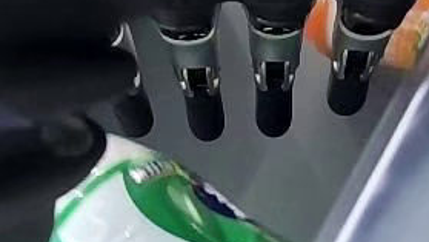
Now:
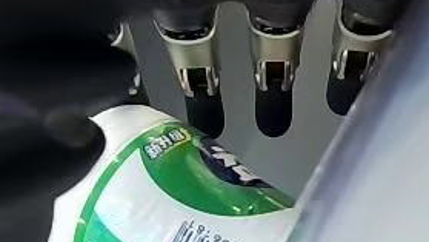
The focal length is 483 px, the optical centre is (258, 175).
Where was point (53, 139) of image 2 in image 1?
on the gripper
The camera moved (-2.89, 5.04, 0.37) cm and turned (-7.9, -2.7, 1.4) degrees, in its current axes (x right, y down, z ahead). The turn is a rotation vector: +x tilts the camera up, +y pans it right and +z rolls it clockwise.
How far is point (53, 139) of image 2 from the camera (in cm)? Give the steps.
Same point in image 1: it moves with the camera, so can't triangulate
Estimated depth ≈ 6.5 cm
